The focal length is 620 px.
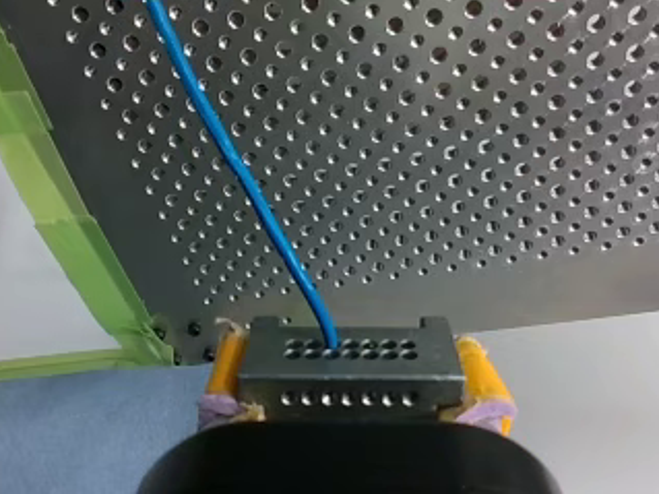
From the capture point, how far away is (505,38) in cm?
32.7

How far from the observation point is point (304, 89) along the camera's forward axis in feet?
1.156

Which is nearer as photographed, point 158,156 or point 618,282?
point 158,156

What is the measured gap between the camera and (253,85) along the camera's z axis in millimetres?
353

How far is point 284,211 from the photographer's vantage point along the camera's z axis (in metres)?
0.407

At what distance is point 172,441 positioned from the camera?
0.656m

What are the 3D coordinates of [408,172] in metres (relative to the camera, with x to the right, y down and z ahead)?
(0.048, -0.046, 0.381)

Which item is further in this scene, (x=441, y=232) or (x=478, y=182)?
(x=441, y=232)

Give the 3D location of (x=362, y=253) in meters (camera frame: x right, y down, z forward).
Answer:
(0.023, 0.004, 0.424)

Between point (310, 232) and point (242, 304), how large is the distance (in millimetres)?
87

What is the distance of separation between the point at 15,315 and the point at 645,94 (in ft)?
1.523

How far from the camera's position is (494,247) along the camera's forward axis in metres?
0.418

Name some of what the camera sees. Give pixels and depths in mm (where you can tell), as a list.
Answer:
- dark grey connector [348, 364]
- blue cable [248, 182]
- perforated table [542, 153]: 370 mm

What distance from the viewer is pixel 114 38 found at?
1.120 feet

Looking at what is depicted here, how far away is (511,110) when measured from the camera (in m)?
0.352

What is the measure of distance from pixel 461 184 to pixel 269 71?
0.440ft

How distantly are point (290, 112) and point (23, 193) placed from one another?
0.615 feet

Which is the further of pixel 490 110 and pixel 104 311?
pixel 104 311
